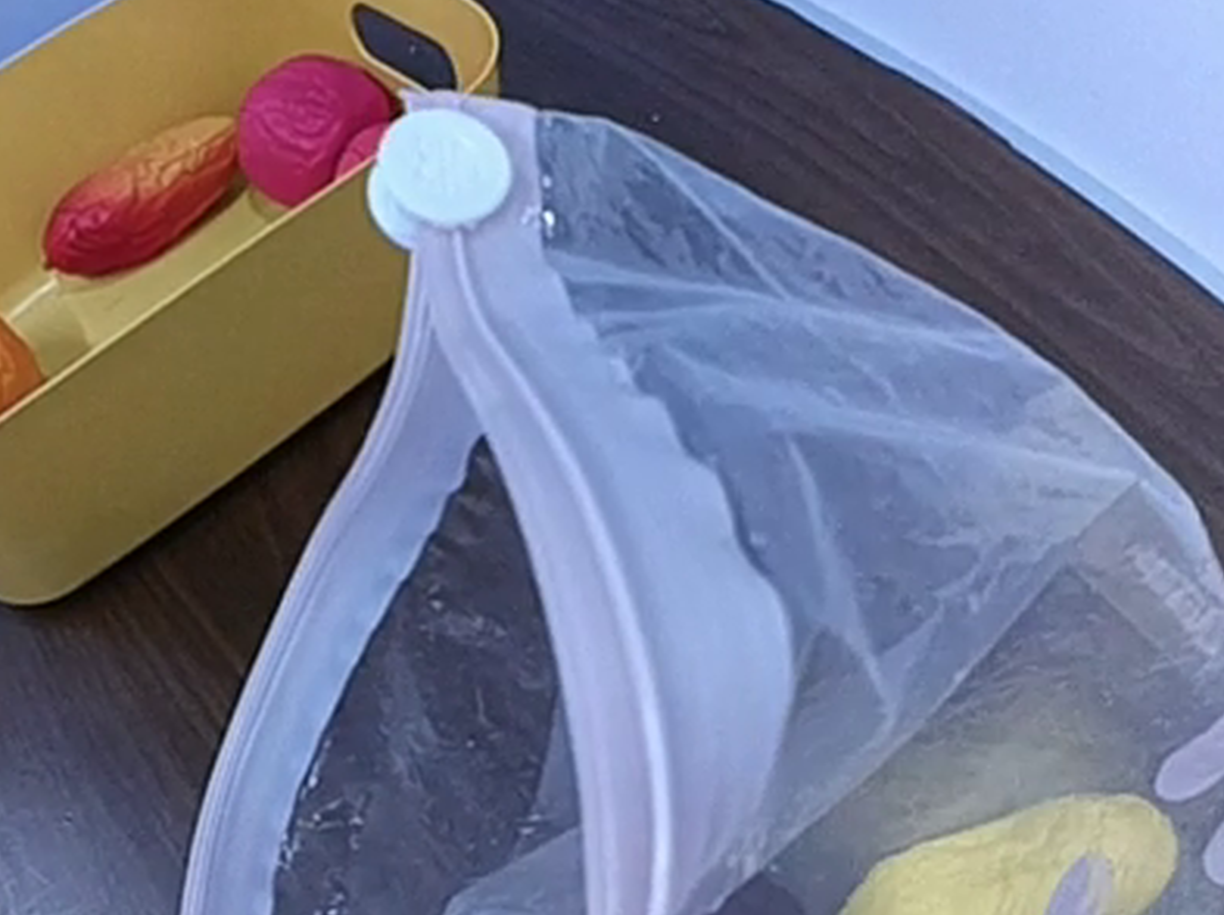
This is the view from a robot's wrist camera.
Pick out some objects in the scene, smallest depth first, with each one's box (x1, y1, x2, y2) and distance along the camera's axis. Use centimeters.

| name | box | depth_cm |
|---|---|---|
| pink round vegetable | [240, 56, 392, 205] | 45.3 |
| red sweet potato | [44, 115, 237, 277] | 47.7 |

